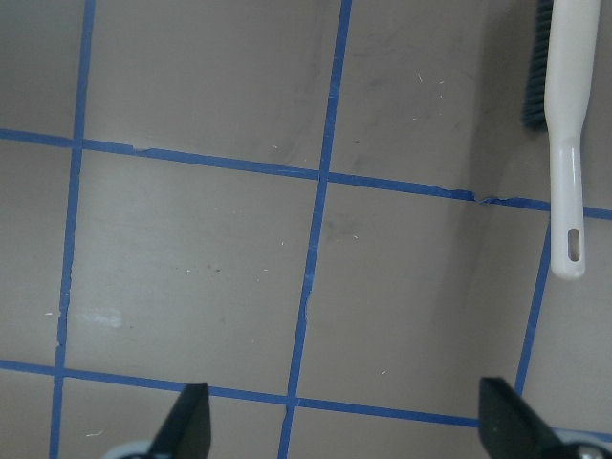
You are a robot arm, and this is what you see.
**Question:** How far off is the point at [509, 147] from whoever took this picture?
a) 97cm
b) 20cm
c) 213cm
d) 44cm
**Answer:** d) 44cm

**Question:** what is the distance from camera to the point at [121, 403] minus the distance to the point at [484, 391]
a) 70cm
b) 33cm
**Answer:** b) 33cm

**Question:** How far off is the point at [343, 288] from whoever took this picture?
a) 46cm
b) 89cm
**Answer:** a) 46cm

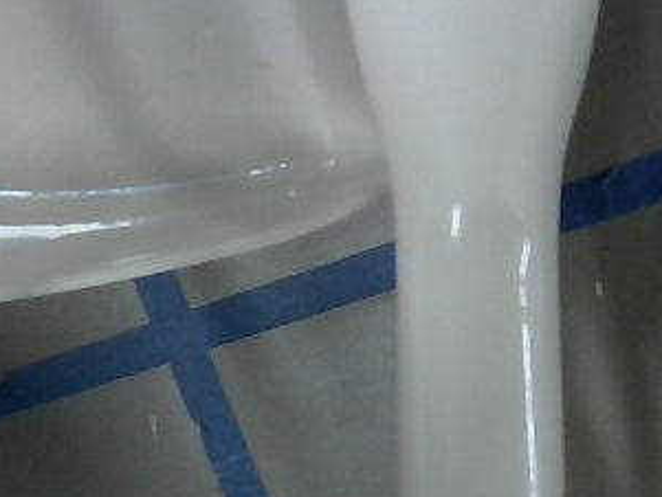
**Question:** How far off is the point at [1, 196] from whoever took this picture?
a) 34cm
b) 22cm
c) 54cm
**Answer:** b) 22cm

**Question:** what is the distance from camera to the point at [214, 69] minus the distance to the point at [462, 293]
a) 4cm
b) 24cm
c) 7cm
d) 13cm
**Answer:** c) 7cm

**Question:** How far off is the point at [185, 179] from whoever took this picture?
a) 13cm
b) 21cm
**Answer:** b) 21cm

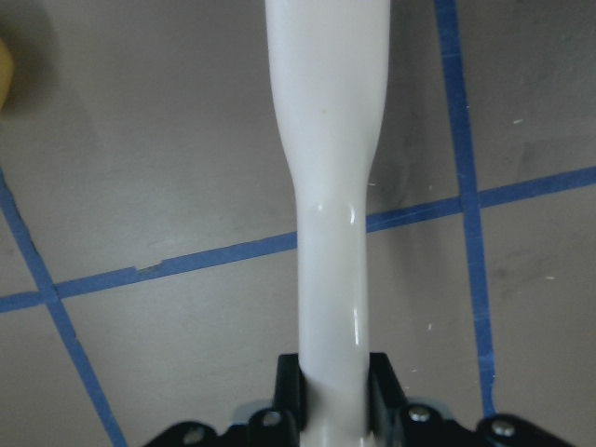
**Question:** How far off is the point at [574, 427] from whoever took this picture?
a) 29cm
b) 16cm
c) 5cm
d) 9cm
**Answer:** a) 29cm

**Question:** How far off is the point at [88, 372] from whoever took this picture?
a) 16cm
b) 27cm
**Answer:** b) 27cm

